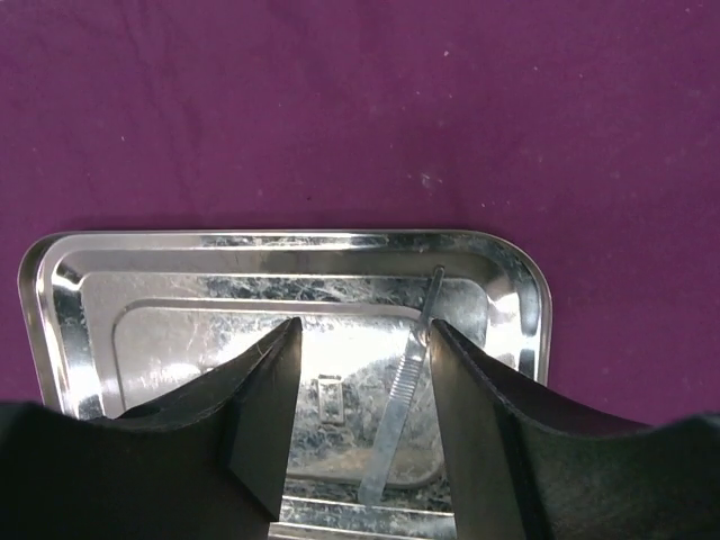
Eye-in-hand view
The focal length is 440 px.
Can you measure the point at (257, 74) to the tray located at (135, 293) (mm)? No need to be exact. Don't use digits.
one hundred eighteen millimetres
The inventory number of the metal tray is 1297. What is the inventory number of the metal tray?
The metal tray's inventory number is 1297.
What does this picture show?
Two dark gripper fingers reach over a shiny metal tray holding a slim metal tool, all on a purple surface.
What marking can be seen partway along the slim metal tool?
It has a row of short ridges running across it.
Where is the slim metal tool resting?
In the metal tray
